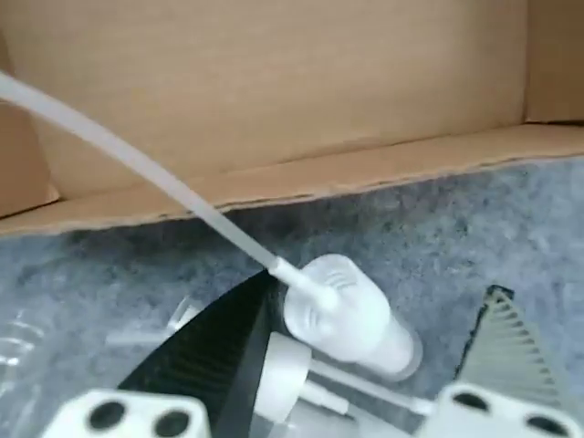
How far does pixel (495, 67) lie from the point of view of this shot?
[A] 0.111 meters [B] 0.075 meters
[A]
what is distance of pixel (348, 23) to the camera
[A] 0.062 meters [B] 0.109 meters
[B]
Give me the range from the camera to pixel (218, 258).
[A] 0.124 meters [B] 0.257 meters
[A]
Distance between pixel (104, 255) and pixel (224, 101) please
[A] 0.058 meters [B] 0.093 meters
[A]
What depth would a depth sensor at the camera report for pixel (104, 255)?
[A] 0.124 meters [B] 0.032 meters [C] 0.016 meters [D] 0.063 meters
[A]
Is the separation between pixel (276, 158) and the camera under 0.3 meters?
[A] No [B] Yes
[B]
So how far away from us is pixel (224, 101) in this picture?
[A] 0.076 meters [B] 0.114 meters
[B]
